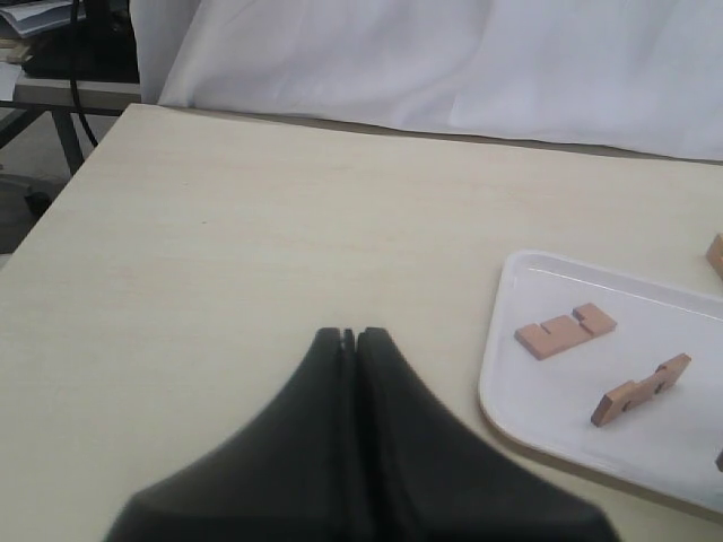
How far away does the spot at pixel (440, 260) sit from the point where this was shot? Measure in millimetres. 458 millimetres from the camera.
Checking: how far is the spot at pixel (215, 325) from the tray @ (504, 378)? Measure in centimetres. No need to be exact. Straight line: 19 centimetres.
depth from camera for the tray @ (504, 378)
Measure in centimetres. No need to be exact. 35 centimetres from the camera.
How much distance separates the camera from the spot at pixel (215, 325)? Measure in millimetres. 380 millimetres, roughly.
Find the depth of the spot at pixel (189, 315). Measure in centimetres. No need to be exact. Roughly 39 centimetres from the viewpoint.
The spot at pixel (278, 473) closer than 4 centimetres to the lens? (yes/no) no
